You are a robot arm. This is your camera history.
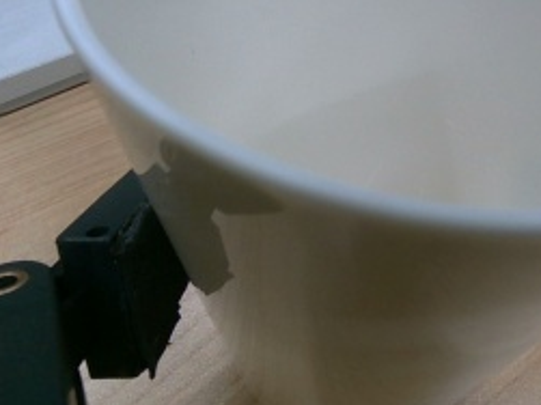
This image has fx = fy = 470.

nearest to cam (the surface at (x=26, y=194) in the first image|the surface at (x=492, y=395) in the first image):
The surface at (x=492, y=395) in the first image.
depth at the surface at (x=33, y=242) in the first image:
5.9 in.
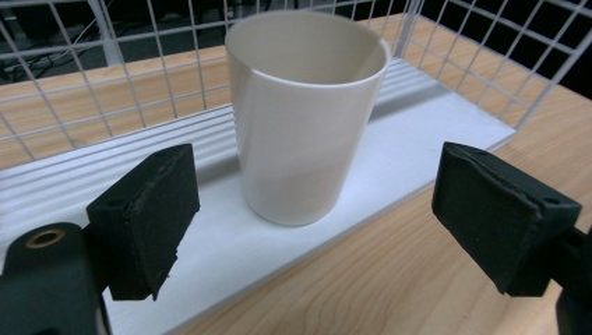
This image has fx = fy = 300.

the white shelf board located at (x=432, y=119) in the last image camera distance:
11.2 in.
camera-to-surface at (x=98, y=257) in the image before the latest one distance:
2.9 in.
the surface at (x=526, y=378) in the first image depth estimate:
4.7 in.
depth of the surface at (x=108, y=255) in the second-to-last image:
2.9 in.
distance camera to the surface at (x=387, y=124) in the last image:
10.6 in.
